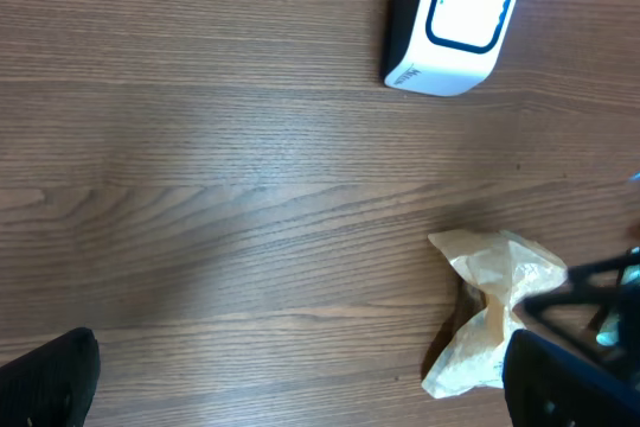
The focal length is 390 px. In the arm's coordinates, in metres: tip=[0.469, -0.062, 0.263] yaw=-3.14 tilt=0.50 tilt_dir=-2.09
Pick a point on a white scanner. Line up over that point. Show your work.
White scanner: pixel (445, 31)
Going straight down, the gripper lands at: (218, 242)
Offset right in the image ~ 0.181 m
Offset up in the image ~ 0.184 m
Image right, in the arm's axes = (cos(yaw), sin(yaw)) = (cos(-3.14), sin(-3.14)) = (-1.000, -0.002)
Image up, in the arm's axes = (-sin(yaw), cos(yaw)) = (0.002, -1.000)
Move = offset right * image right + offset up * image up = 0.181 * (-1.000, -0.002) + 0.184 * (0.002, -1.000) = (-0.181, -0.184) m
Target = tip + move = (0.469, -0.062) + (-0.181, -0.184) = (0.288, -0.246) m
Distance to move = sqrt((-0.181)**2 + (-0.184)**2) = 0.258 m
Lined up already (within 0.02 m)? 0.258 >= 0.02, so no
